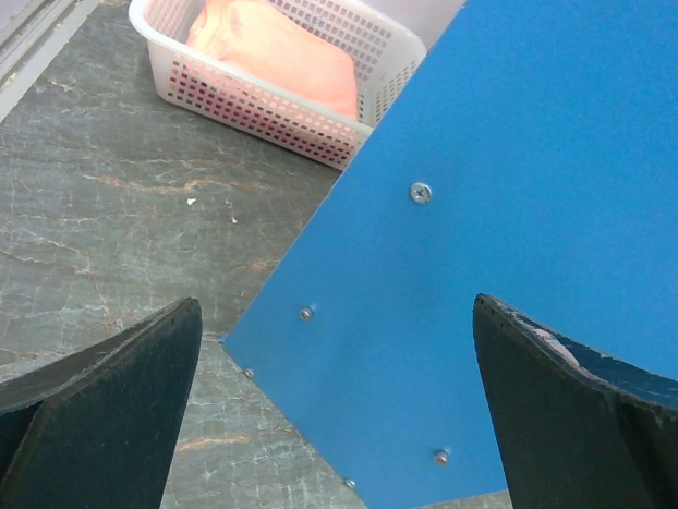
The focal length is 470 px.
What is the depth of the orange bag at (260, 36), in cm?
58.6
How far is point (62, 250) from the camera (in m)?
0.402
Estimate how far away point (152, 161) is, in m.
0.489
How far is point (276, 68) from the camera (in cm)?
57.4
